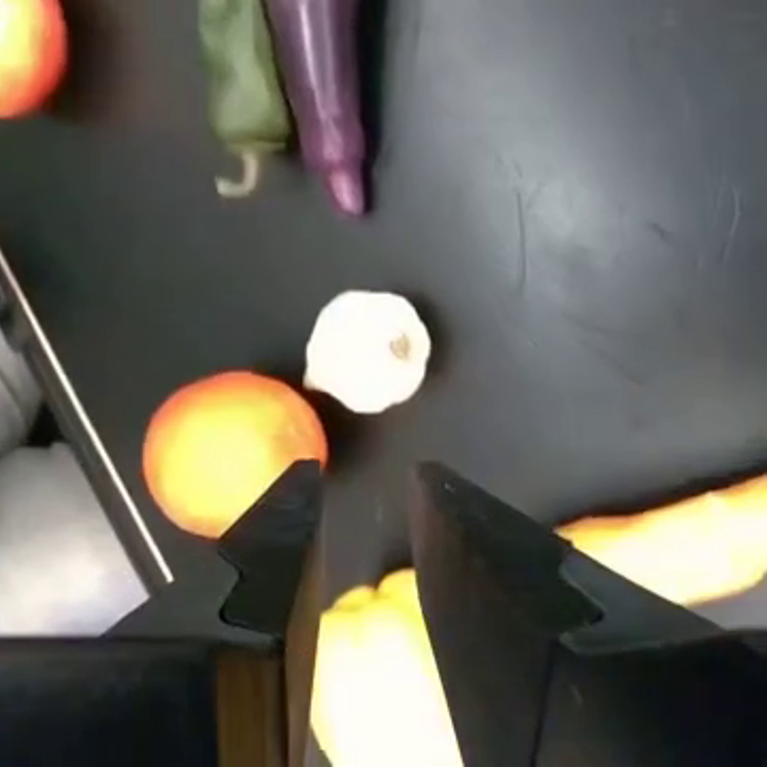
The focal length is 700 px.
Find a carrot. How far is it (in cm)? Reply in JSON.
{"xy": [695, 550], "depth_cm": 21.4}
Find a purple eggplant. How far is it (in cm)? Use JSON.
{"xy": [331, 113], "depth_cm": 25.6}
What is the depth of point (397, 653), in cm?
25.2
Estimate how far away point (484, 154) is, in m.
0.26
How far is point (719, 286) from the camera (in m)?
0.23
